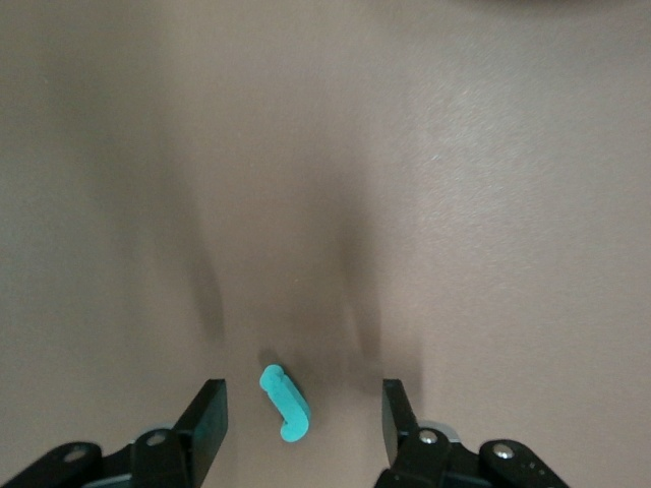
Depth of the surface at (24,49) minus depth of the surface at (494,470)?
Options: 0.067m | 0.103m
0.067m
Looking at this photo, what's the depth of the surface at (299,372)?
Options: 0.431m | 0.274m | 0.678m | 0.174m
0.174m
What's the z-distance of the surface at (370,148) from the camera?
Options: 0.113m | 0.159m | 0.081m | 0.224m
0.159m
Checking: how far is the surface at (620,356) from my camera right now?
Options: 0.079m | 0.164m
0.164m
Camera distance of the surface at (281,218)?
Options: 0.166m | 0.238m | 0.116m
0.166m
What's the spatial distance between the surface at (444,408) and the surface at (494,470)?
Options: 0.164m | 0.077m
0.077m
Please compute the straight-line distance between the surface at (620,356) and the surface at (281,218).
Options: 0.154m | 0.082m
0.154m
